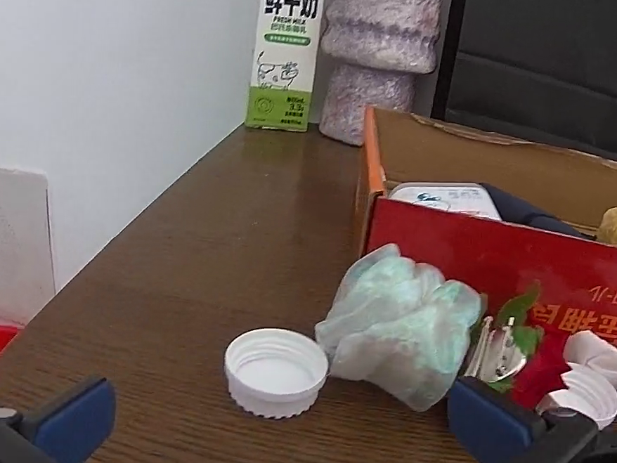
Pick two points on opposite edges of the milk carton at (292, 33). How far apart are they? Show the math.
Physical span: about 6.9 cm
Endpoints: (257, 29), (319, 36)
Span in pixels = sqrt((319 - 257)^2 + (36 - 29)^2) = 62 px
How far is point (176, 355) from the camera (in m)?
0.226
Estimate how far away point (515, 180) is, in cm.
43.0
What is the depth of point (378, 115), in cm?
42.5
